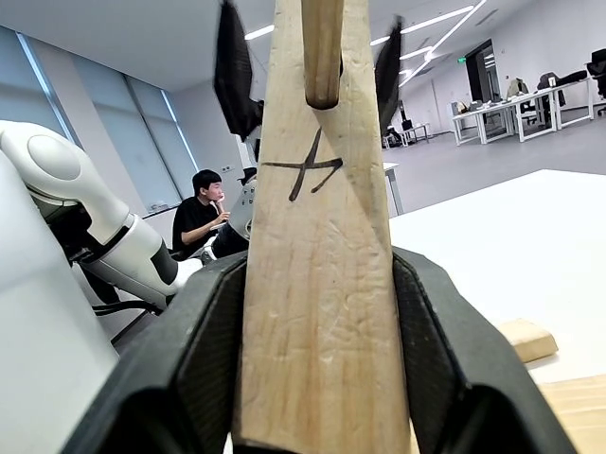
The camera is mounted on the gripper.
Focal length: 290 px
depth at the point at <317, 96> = 9.7 centimeters
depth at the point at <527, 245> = 42.3 centimeters
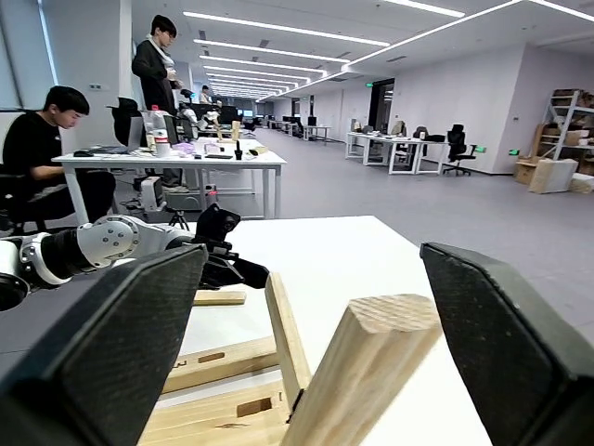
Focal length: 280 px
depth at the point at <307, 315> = 46.8 centimeters
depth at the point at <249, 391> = 30.1 centimeters
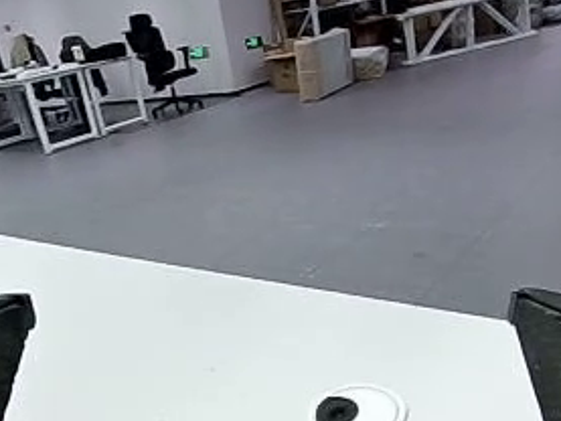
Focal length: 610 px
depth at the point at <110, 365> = 47.1 centimeters
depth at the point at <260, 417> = 37.5 centimeters
